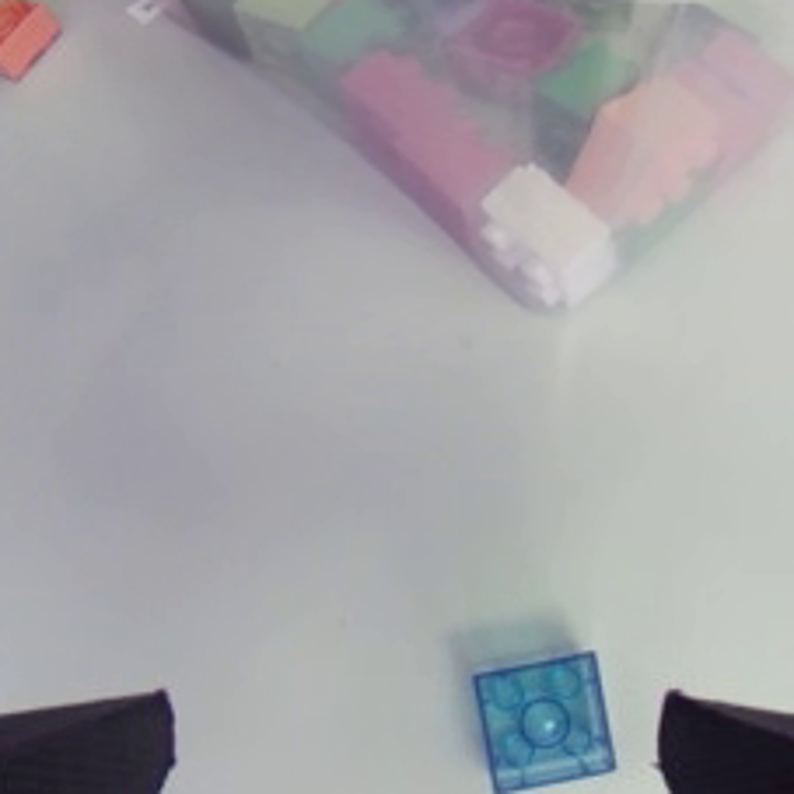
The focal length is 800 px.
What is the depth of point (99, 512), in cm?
23.8
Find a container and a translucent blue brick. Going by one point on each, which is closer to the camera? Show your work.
Container: at (533, 57), depth ≈ 11.2 cm
Translucent blue brick: at (540, 701), depth ≈ 19.3 cm
Depths: 11.2 < 19.3
Closer to the camera: container
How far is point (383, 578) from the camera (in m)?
0.225
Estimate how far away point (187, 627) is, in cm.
22.8
